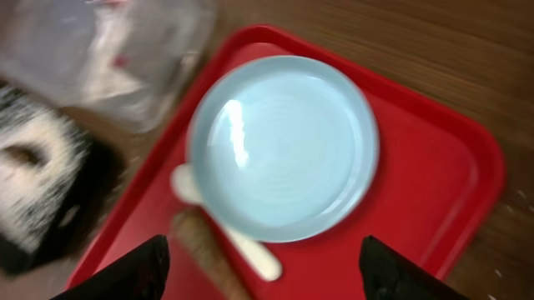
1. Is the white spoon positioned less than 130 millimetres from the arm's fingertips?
No
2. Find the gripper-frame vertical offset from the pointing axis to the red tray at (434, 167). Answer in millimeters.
down by 46
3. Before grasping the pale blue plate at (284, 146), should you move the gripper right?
Yes
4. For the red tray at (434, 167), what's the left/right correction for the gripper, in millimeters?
right by 155
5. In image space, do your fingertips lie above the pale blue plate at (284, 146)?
No
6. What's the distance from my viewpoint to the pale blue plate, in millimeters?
281
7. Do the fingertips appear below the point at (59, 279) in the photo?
No
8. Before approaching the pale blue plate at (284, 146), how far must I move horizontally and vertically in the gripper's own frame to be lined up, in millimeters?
right by 19, then down by 43
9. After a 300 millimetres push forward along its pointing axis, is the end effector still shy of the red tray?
No
